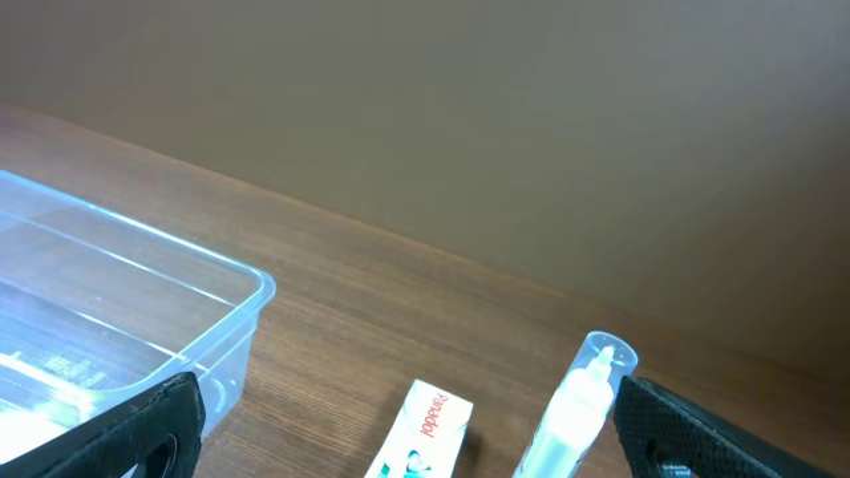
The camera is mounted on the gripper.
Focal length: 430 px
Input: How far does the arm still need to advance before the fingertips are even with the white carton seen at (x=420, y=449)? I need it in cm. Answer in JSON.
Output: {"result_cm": 12.9}
